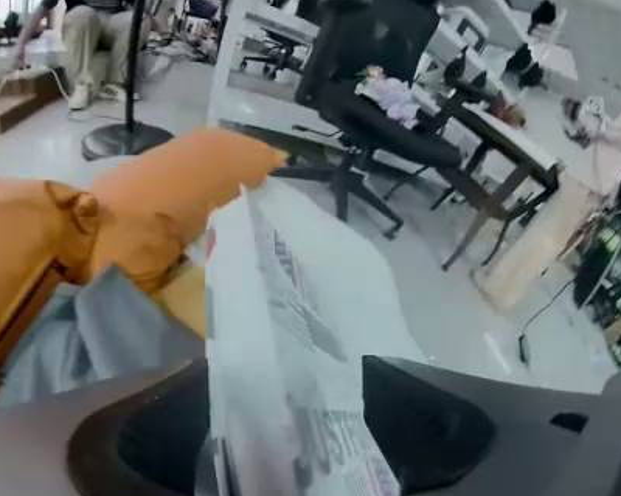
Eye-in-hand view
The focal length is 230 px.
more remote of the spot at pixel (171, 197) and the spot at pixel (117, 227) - the spot at pixel (171, 197)
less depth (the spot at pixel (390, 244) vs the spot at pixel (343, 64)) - the spot at pixel (343, 64)
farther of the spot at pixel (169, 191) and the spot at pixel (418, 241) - the spot at pixel (418, 241)
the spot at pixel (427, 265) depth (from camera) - 1.031 meters
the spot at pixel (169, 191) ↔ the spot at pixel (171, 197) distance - 0.011 meters
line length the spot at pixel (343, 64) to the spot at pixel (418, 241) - 0.886 meters
